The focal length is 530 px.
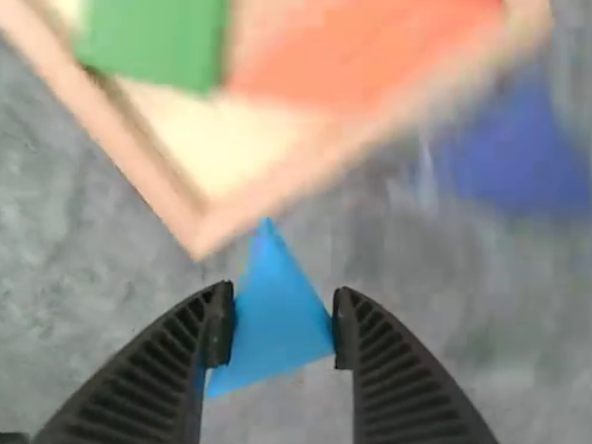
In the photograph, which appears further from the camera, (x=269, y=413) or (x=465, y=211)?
(x=269, y=413)

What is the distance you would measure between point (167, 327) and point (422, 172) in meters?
0.093

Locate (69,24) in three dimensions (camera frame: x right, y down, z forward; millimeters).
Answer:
(-60, -52, 142)

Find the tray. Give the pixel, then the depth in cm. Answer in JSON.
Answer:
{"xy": [150, 181], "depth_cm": 15.4}

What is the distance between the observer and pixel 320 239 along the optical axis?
17.2 cm

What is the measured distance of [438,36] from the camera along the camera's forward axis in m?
0.140

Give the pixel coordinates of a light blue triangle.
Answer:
(268, 325)

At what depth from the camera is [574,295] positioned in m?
0.184

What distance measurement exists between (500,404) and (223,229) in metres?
0.125

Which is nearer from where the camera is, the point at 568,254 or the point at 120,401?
the point at 120,401

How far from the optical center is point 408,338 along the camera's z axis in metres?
0.109

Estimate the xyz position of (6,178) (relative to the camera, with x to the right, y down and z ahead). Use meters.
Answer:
(-0.086, -0.013, 0.160)

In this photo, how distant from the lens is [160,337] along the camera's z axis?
0.347ft

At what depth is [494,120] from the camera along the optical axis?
0.514 feet

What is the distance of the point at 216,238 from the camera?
16.2 centimetres

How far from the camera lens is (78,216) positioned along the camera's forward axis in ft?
0.545

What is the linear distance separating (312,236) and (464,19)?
7.6cm

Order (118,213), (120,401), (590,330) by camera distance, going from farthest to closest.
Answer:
(590,330), (118,213), (120,401)

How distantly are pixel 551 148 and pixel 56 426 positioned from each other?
148 millimetres
